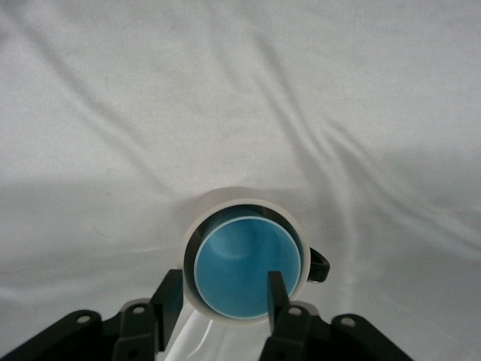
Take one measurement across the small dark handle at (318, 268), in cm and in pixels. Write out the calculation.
Actual size ~ 2.7 cm
Opposite edges: (317, 282), (320, 253)
Apparent size = sqrt((320 - 317)**2 + (282 - 253)**2) = 29 px
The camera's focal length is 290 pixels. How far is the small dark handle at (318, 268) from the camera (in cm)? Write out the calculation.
Distance = focal length * actual size / apparent size = 290 * 2.7 / 29 = 27.0 cm
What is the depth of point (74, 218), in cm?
26.6
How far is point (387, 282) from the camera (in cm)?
31.9
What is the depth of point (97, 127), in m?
0.259
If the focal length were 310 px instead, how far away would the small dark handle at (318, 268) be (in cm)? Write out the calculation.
Distance = focal length * actual size / apparent size = 310 * 2.7 / 29 = 28.9 cm
